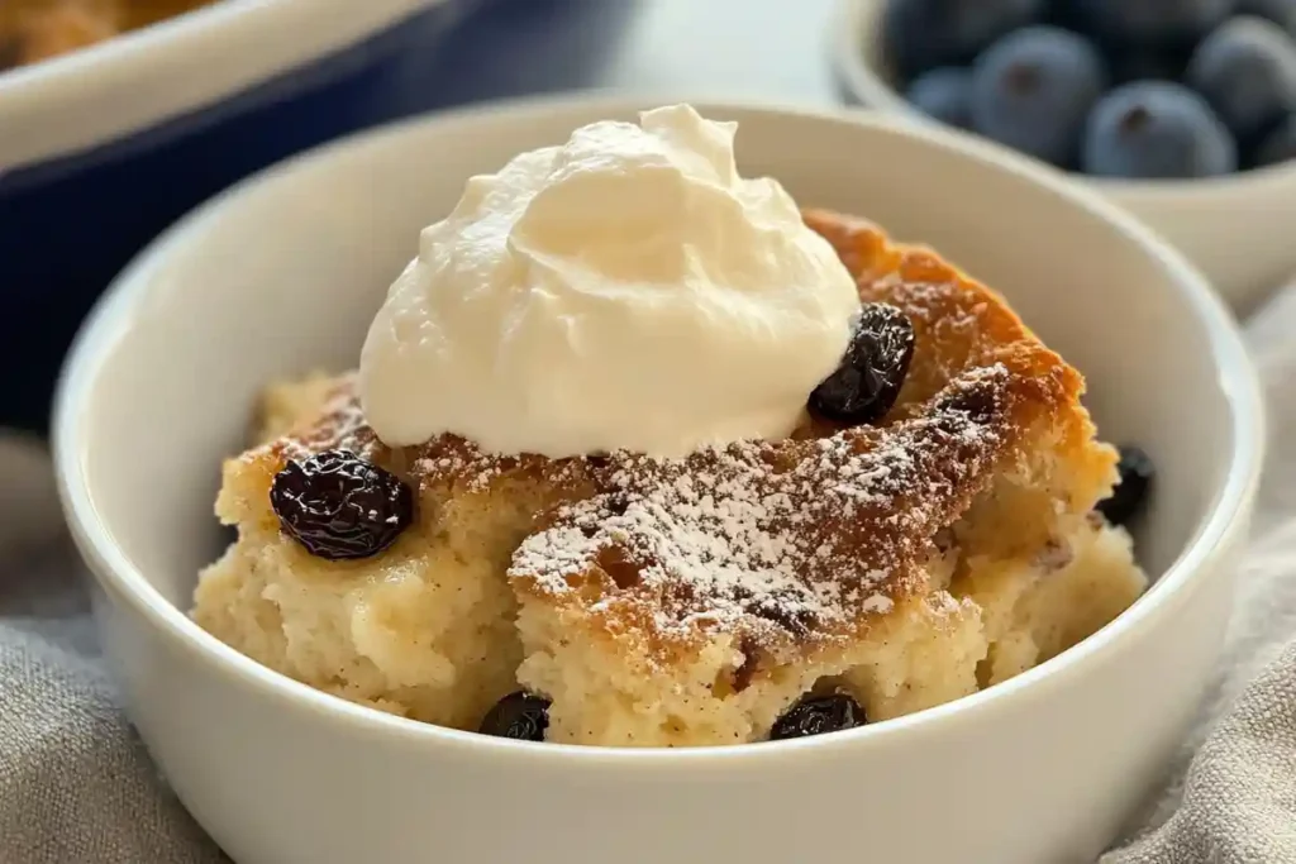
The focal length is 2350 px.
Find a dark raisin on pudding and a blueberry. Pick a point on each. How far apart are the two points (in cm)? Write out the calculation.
Dark raisin on pudding: pixel (341, 505), depth ~ 21.7 cm
Blueberry: pixel (1156, 135), depth ~ 32.4 cm
Gap across the image ~ 11.0 cm
Depth gap = 32.4 - 21.7 = 10.7 cm
Straight-line distance = sqrt(gap across the image**2 + depth gap**2) = sqrt(11.0**2 + 10.7**2) = 15.3 cm
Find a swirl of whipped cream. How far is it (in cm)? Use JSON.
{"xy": [609, 304], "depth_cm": 22.0}
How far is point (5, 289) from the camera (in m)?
0.276
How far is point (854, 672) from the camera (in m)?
0.210
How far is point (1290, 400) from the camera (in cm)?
27.4
